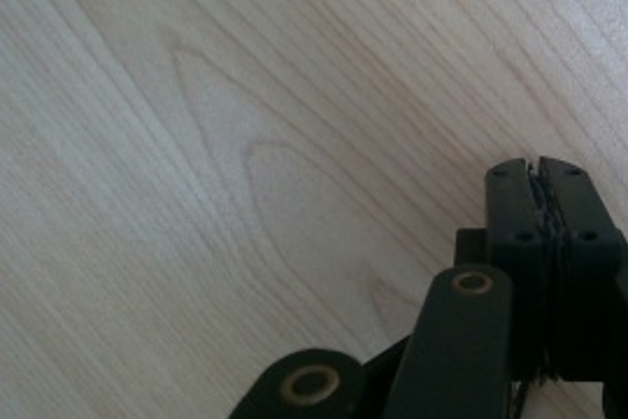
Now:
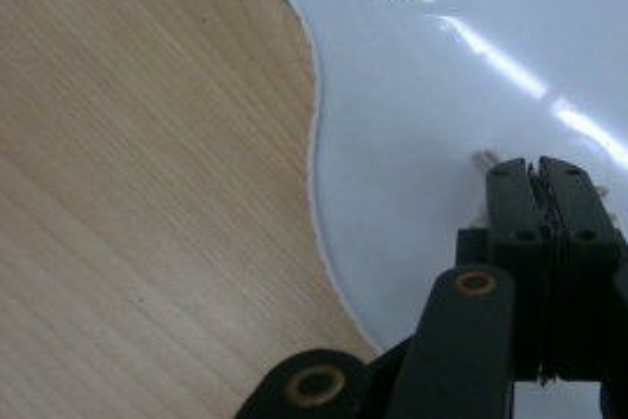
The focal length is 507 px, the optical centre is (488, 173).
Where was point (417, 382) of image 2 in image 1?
on the gripper
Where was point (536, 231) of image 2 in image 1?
on the gripper
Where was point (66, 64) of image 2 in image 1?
out of view
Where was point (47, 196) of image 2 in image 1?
out of view
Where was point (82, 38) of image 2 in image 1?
out of view
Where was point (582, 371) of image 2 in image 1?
on the gripper
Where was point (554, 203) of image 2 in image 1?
on the gripper
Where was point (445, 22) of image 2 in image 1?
out of view
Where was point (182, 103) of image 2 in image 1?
out of view
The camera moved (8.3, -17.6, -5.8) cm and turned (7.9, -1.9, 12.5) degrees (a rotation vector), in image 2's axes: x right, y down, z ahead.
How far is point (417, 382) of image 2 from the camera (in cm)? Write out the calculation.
Same point in image 1: it moves with the camera, so can't triangulate
Depth: about 5.4 cm
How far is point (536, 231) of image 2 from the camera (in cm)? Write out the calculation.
Same point in image 1: it moves with the camera, so can't triangulate
Depth: about 8.6 cm
